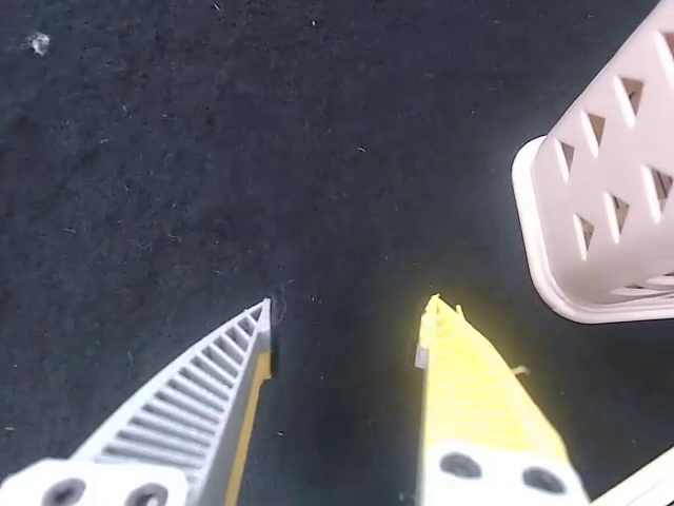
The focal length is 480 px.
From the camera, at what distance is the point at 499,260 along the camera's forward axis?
17.6 cm

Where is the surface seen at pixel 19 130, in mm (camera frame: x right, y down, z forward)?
(-116, -44, 182)

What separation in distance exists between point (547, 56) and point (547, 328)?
4.72 inches

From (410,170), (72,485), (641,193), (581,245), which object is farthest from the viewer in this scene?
(410,170)

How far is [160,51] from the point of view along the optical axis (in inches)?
7.84

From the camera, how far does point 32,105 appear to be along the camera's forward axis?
186 millimetres

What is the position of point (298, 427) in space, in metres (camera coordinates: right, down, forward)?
(-0.008, 0.058, 0.153)

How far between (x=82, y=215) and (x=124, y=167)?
23mm

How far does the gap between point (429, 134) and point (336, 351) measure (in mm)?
94

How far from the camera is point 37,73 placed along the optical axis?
191mm

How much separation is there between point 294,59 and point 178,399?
154mm

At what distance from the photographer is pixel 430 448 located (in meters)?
0.08

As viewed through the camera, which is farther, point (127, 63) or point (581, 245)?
point (127, 63)

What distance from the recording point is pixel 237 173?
0.598 ft

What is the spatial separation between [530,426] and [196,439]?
5.9 cm

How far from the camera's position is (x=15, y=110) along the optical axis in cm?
18.5

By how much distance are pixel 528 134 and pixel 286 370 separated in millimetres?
134

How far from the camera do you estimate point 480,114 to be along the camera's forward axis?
0.647 ft

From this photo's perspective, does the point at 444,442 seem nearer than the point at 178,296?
Yes

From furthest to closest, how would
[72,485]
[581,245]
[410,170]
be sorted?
[410,170] → [581,245] → [72,485]

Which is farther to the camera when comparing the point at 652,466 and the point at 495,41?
the point at 495,41

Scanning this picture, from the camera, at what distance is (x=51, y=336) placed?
158 mm

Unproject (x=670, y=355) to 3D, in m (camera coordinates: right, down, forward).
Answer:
(0.121, 0.038, 0.167)
